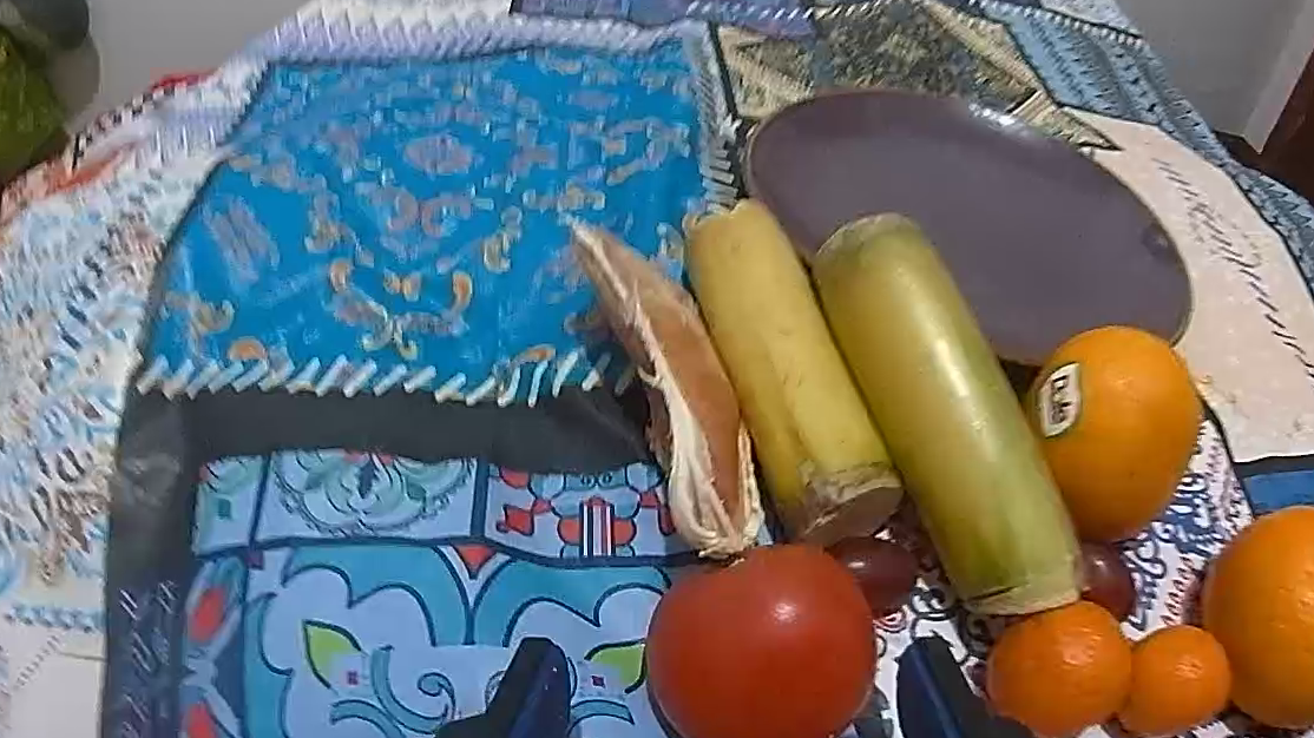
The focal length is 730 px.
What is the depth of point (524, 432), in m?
0.203
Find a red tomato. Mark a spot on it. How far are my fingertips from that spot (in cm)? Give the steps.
Where the fingertips would meet: pixel (735, 658), depth ≈ 13.1 cm
Red tomato: pixel (760, 653), depth ≈ 13.6 cm
Forward = object depth - fingertip depth = 13.6 - 13.1 = 0.5 cm
Right of the fingertips ≈ 0.5 cm
Down from the fingertips ≈ 0.0 cm
Distance = √(forward² + right² + down²) = √(0.5² + 0.5² + 0.0²) = 0.7 cm
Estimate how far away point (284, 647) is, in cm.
14.9
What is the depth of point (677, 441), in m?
0.162
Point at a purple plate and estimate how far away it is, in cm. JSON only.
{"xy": [984, 217], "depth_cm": 28.9}
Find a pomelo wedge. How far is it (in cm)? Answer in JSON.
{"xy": [671, 382], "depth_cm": 17.1}
